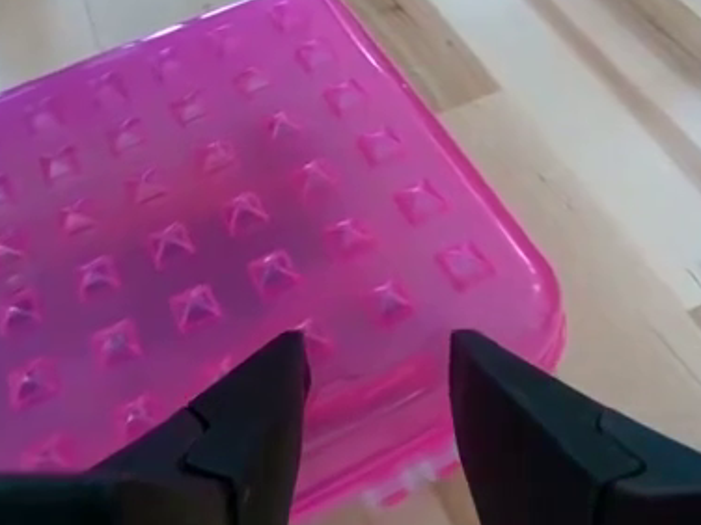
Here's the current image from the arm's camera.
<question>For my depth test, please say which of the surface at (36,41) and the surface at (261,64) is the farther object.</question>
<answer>the surface at (36,41)</answer>
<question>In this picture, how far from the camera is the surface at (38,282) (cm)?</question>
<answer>12.8 cm</answer>
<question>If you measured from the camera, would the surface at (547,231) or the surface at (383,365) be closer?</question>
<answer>the surface at (383,365)</answer>
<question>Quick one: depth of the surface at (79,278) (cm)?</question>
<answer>12.7 cm</answer>
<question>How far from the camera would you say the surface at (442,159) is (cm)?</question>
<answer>13.6 cm</answer>
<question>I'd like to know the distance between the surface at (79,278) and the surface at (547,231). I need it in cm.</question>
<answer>12.0 cm</answer>
